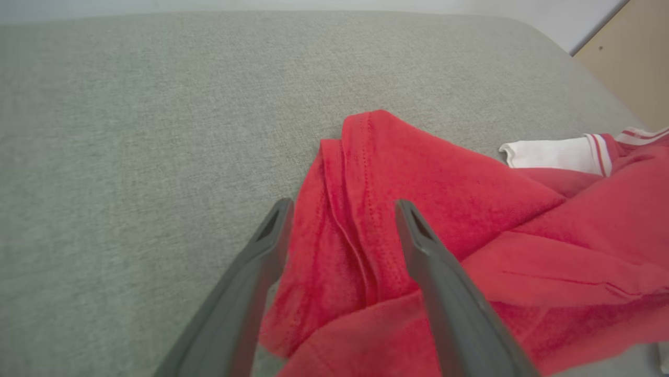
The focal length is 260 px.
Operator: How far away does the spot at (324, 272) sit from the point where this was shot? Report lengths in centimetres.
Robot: 11.8 cm.
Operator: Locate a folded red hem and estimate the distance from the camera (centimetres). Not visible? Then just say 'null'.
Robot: (360, 209), 12.9 cm
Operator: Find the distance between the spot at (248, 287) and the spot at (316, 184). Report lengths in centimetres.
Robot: 7.8 cm.
